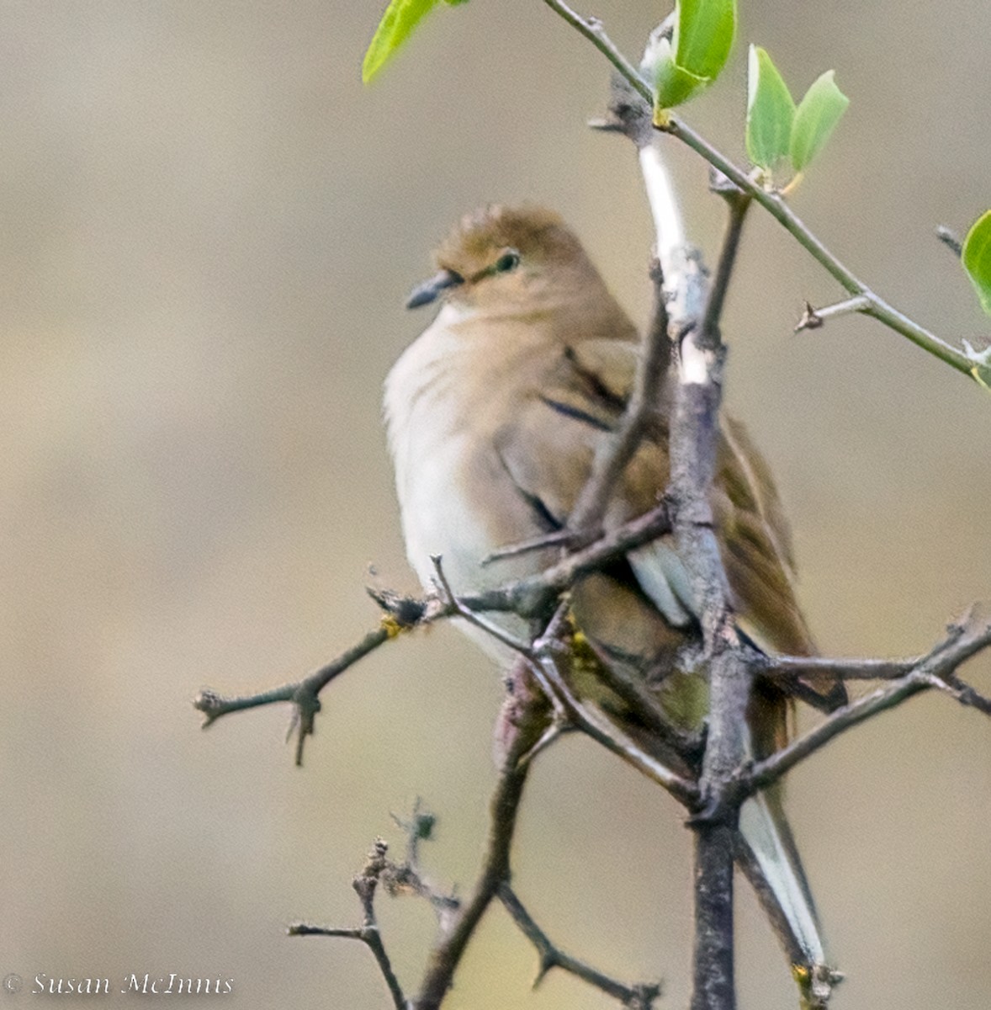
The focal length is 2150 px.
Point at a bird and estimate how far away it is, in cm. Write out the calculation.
Position in the image: (535, 465)
Edges: (438, 247), (825, 955)
Size in the image = sqrt((825 - 438)^2 + (955 - 247)^2) = 807 px
Physical size: about 17.0 cm
Distance = focal length * physical size / size in the image = 2150 * 17.0 / 807 = 45.3 cm
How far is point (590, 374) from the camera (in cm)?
45.2
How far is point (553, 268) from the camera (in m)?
0.495
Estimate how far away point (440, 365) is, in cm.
47.8
